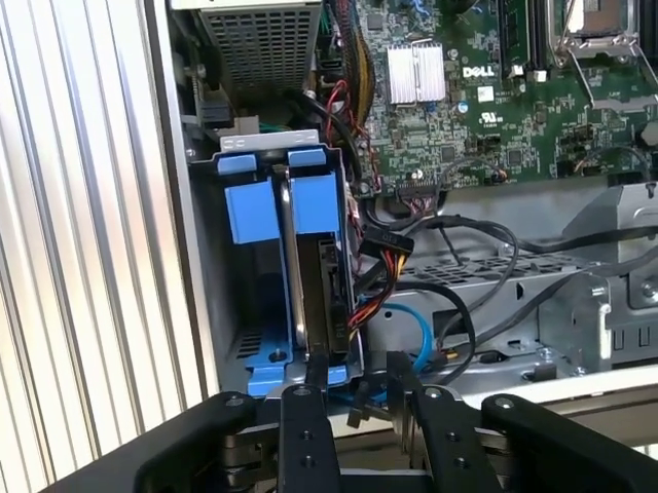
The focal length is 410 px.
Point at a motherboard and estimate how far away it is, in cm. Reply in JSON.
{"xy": [536, 123], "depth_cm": 33.9}
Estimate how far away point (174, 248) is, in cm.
34.7
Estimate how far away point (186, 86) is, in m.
0.194
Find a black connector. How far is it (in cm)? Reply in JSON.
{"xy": [377, 240], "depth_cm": 18.8}
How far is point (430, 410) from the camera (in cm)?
10.7
